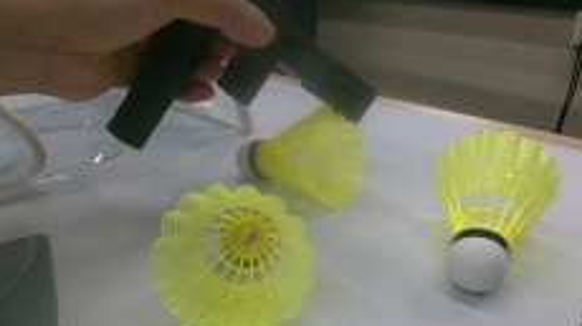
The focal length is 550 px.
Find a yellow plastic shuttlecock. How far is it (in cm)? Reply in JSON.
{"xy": [231, 248], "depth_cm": 26.0}
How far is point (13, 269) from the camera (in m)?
0.075
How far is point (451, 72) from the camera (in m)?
1.684
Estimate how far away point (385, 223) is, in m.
0.320
